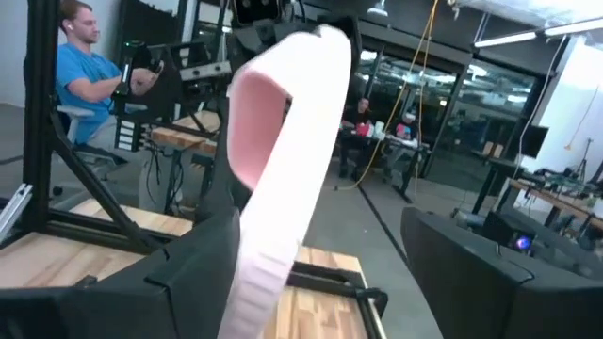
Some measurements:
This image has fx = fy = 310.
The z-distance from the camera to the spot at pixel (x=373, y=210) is 3.76 metres.
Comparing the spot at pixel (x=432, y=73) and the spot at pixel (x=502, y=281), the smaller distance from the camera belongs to the spot at pixel (x=502, y=281).
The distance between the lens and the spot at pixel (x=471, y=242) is 0.08 metres.
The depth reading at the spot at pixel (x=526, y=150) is 3.46 metres.
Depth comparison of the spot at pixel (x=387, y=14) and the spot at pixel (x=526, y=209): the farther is the spot at pixel (x=387, y=14).
